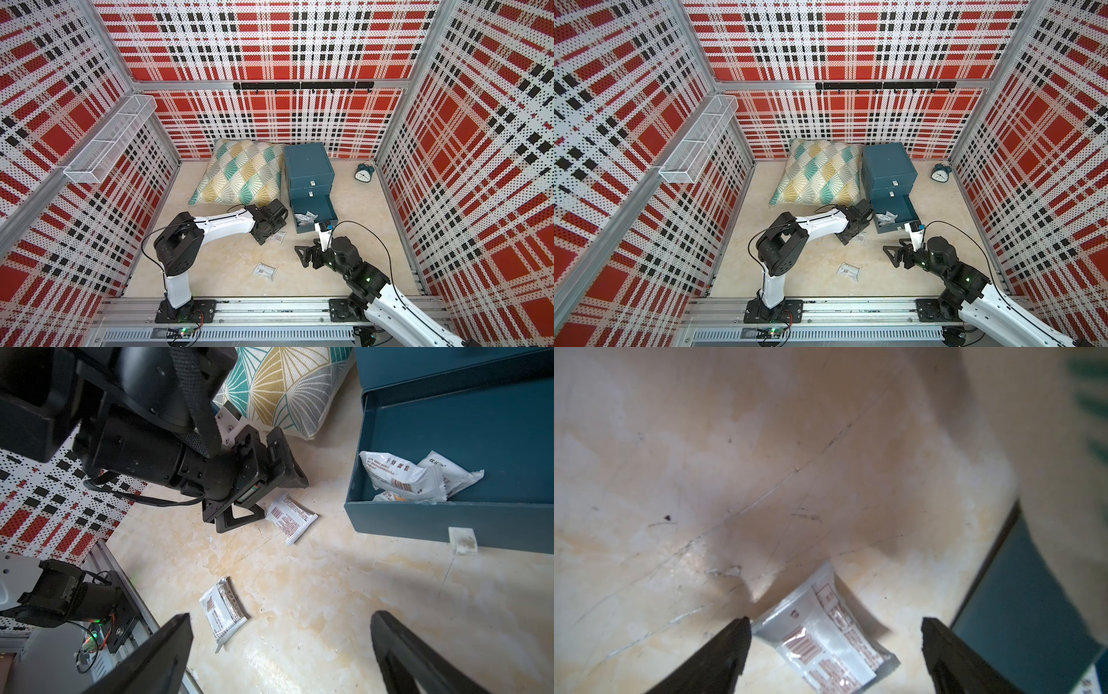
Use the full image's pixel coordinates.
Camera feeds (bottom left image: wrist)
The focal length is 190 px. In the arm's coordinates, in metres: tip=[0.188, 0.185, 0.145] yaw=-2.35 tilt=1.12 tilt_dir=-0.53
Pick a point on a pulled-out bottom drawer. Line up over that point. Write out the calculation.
Pulled-out bottom drawer: pixel (479, 422)
Spot straight below the gripper: (341, 644)
Error right in the image ≈ 0.197 m
Error up in the image ≈ 0.202 m
Image right, in the arm's axes = (cos(yaw), sin(yaw)) = (cos(-2.35), sin(-2.35)) = (-0.703, -0.711)
Image up, in the arm's axes = (-sin(yaw), cos(yaw)) = (0.711, -0.703)
Move = error right · image right + error up · image up = 0.197 · (-0.703, -0.711) + 0.202 · (0.711, -0.703) = (0.005, -0.282) m
Goal = tip + move = (0.188, 0.185) + (0.005, -0.282) = (0.193, -0.097) m
Length of the move = √(0.005² + (-0.282)²) = 0.282 m
Lined up before the move (within 0.02 m)? 0.282 ≥ 0.02, so no
